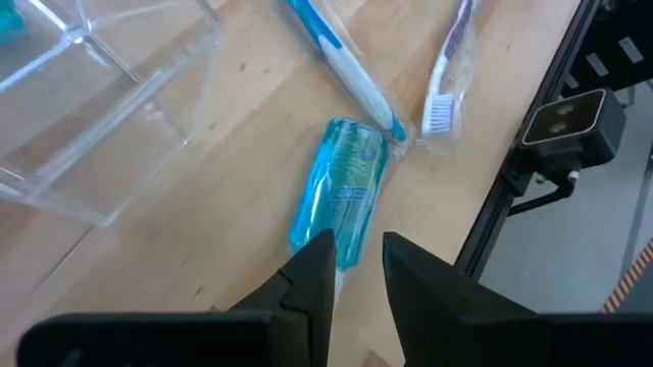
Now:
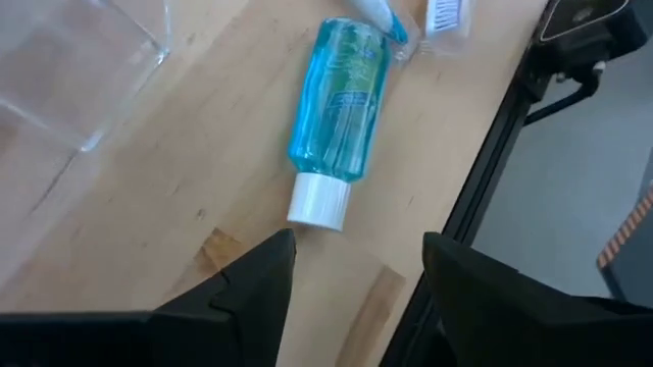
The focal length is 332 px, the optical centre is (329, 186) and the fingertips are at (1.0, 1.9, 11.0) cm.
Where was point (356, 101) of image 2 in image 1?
[354, 196]
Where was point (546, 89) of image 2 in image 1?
[527, 186]
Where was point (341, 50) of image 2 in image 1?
[344, 148]
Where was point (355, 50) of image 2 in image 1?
[356, 149]
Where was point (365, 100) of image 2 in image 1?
[363, 195]
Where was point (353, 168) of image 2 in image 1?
[349, 257]
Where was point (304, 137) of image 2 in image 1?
[305, 225]
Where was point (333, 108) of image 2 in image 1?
[334, 201]
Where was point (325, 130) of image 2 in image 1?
[325, 221]
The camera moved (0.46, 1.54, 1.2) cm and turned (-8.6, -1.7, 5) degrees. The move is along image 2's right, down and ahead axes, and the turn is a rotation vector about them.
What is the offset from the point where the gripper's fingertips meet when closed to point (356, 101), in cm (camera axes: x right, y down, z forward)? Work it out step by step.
In image 1: (354, 196)
Lens distortion: small
Corrected for the turn = (354, 196) rotated by (8.6, 1.7, -5) degrees = (363, 143)
Shift in y = 143 − 101 = 42 px
Pixels from centre = 143 − 186 = -43 px
Depth = (focal length × move down − pixels from centre × move ahead) ÷ shift = (332 × 1.54 − (-43) × 1.2) ÷ 42 = (511.28 − (-51.6)) ÷ 42 = 562.88 ÷ 42 = 13.4 cm
Right of the camera = (x − centre x) × depth ÷ focal length = (356 − 329) × 13.4 ÷ 332 = 1.1 cm
Down from the camera = (y − centre y) × depth ÷ focal length = (101 − 186) × 13.4 ÷ 332 = -3.4 cm
Offset = (right, down, depth) − fingertips = (1.1, -3.4, 13.4) − (1.0, 1.9, 11.0) = (0.1, -5.3, 2.4) cm
Between the fingers? no
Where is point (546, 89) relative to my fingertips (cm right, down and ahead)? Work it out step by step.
In image 1: (527, 186)
Lens distortion: small
Corrected for the turn = (527, 186) rotated by (8.6, 1.7, -5) degrees = (541, 117)
Shift in y = 117 − 89 = 28 px
Pixels from centre = 117 − 186 = -69 px
Depth = (focal length × move down − pixels from centre × move ahead) ÷ shift = (332 × 1.54 − (-69) × 1.2) ÷ 28 = (511.28 − (-82.8)) ÷ 28 = 594.08 ÷ 28 = 21.2 cm
Right of the camera ≈ 14.0 cm
Down from the camera ≈ -6.3 cm
Offset = (right, down, depth) − fingertips = (14.0, -6.3, 21.2) − (1.0, 1.9, 11.0) = (13.0, -8.2, 10.2) cm
Between the fingers? no
